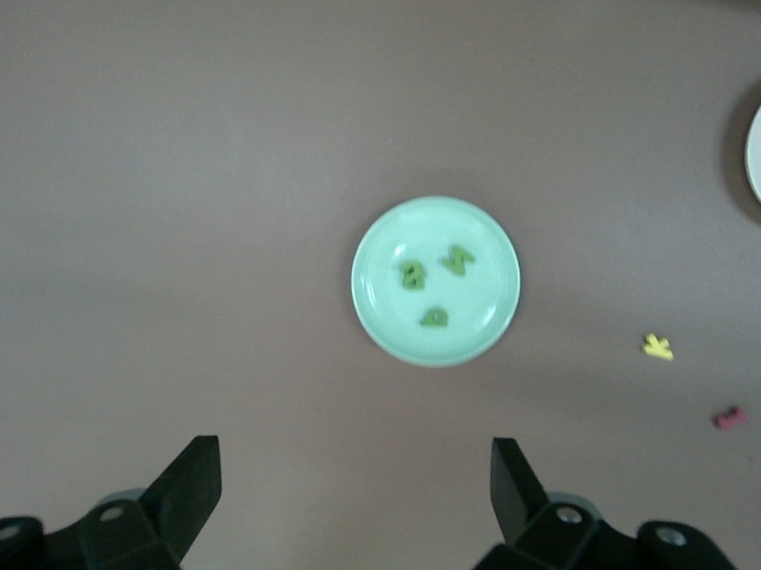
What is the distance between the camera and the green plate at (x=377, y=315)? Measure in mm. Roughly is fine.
Approx. 571 millimetres

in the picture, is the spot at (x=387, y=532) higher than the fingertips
No

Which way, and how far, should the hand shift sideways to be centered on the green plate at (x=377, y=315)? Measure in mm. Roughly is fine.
1 millimetre right

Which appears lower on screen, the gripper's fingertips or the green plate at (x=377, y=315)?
The gripper's fingertips

